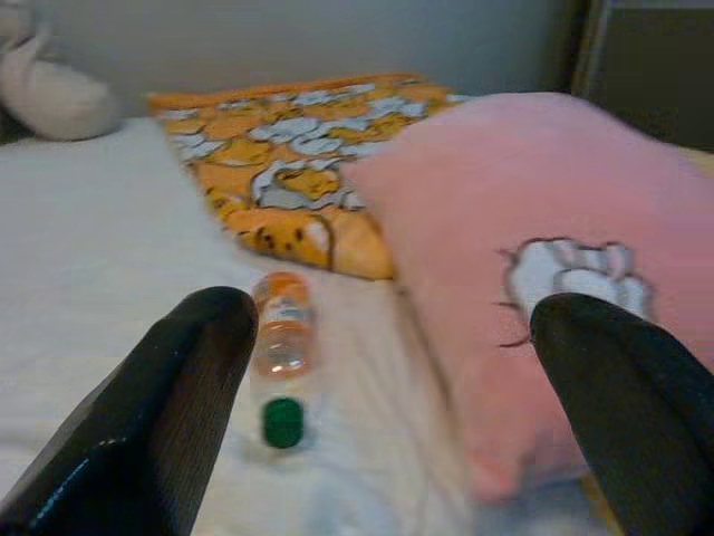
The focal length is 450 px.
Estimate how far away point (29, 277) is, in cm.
51.3
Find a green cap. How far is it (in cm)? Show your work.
Position in the image: (282, 424)
Opposite edges: (282, 398), (282, 448)
Apparent size = 448 − 398 = 50 px
Actual size ≈ 3.2 cm
Depth = focal length × actual size ÷ apparent size = 450 × 3.2 ÷ 50 = 28.8 cm
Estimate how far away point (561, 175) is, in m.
0.314
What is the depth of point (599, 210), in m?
0.286
